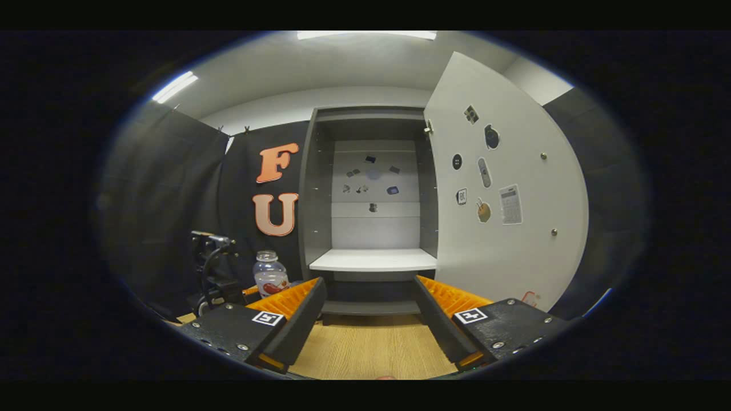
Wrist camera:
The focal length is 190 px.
distant one of the grey cabinet at pixel (374, 171), point (407, 105) = grey cabinet at pixel (374, 171)
the white shelf at pixel (374, 260) distance from lens (cm) = 58.9
lens-to-white cabinet door at pixel (502, 188) distance (cm) = 20.0
the grey cabinet at pixel (374, 171) distance from the white cabinet door at pixel (502, 188) (cm) = 66.7
estimated 3D distance, the white shelf at pixel (374, 260) to point (374, 176) (cm) = 43.7
